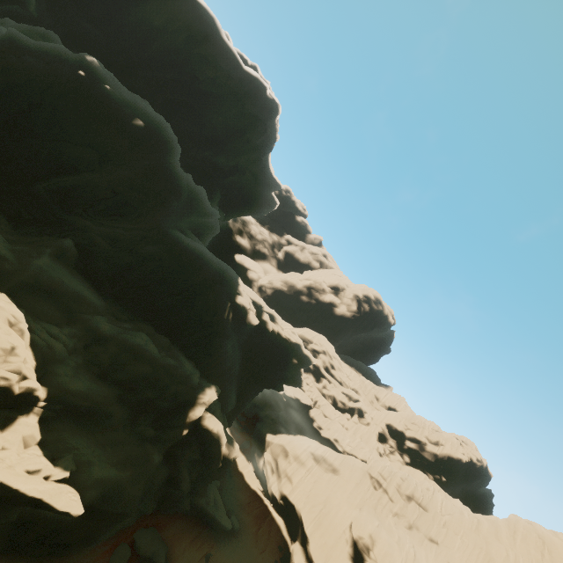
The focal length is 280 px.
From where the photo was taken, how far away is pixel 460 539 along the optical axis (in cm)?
3022

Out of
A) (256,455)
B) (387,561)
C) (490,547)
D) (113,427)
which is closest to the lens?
(113,427)

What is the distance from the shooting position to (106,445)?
51.9 feet

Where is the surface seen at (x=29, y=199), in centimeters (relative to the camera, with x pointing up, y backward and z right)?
(637, -2180, -1952)

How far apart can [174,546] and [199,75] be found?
50.9m

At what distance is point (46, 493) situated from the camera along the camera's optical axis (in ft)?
37.0

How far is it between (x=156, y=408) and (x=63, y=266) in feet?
39.7

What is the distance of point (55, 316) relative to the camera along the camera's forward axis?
685 inches

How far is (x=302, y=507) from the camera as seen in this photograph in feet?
110

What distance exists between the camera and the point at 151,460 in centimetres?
1756

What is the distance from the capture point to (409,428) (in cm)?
5275

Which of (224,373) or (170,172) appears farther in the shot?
(224,373)

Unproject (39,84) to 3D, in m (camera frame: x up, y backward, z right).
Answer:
(12.87, -18.42, -15.86)

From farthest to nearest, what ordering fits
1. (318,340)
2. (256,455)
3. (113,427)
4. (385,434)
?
(318,340), (385,434), (256,455), (113,427)

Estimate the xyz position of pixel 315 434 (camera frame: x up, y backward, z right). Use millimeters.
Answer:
(-26449, -48781, 5869)

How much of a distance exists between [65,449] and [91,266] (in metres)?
14.3

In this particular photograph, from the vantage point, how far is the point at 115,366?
1866cm

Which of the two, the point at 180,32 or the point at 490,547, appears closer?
the point at 490,547

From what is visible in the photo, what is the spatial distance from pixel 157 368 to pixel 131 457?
6203mm

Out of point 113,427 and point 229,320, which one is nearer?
point 113,427

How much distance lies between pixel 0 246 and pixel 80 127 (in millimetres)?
10066

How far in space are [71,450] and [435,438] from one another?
189 feet

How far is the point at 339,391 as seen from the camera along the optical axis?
192 ft
